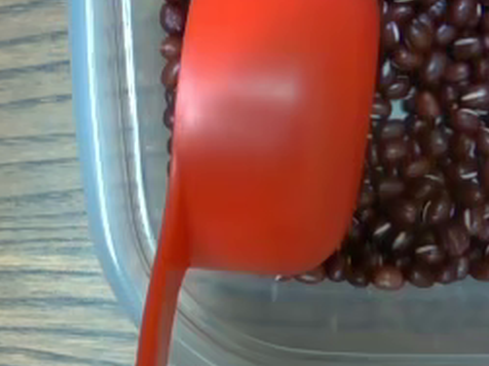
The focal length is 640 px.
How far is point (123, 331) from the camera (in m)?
0.186
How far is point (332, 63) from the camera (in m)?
0.099
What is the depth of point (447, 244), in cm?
14.1
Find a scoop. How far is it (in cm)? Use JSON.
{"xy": [279, 37], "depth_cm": 9.8}
